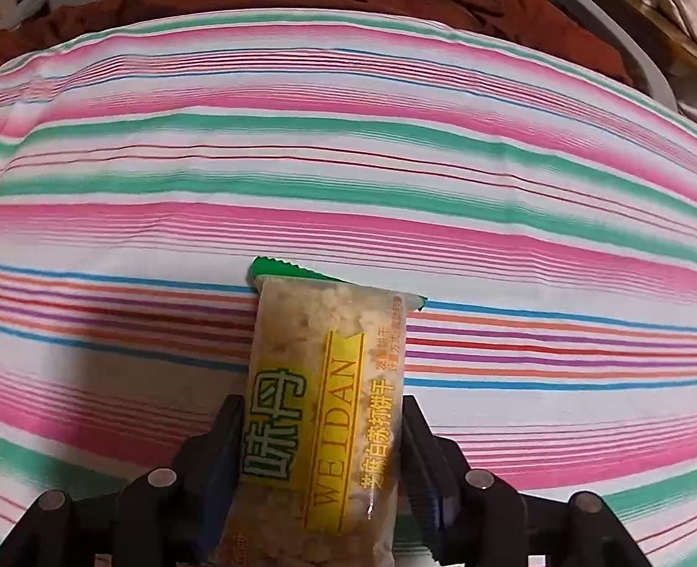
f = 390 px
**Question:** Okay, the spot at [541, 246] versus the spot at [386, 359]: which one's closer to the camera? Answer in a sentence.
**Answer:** From the camera's viewpoint, the closer of the spot at [541, 246] and the spot at [386, 359] is the spot at [386, 359].

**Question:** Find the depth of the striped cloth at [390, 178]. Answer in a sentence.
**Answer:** The camera sees the striped cloth at [390, 178] at a depth of 16.8 centimeters.

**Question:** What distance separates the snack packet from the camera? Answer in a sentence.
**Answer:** The scene depth at the snack packet is 9.9 centimeters.

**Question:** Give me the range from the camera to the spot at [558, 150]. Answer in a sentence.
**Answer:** The picture puts the spot at [558, 150] at a depth of 19.2 centimeters.

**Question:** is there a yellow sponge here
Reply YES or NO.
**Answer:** NO.

